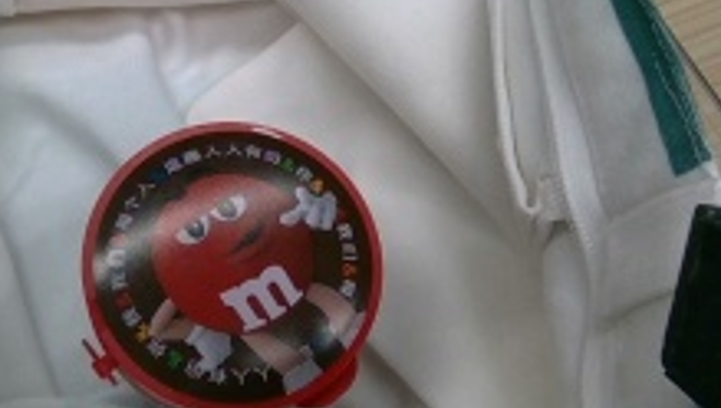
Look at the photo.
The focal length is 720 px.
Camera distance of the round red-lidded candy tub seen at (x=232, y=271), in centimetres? 14.7
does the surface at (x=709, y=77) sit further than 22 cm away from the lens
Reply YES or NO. YES
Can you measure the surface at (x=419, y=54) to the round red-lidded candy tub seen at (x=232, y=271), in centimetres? 10.5
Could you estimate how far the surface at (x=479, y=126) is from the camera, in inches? 8.6
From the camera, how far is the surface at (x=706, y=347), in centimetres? 9.1
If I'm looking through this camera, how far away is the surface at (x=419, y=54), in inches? 8.7
